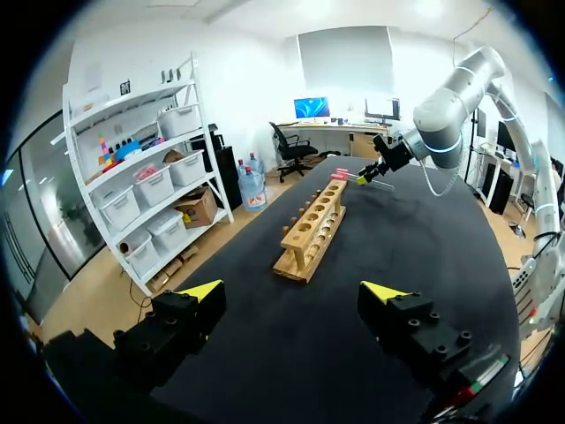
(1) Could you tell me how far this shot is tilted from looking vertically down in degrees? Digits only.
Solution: 59
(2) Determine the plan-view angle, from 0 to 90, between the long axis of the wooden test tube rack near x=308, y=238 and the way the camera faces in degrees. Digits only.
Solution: 36
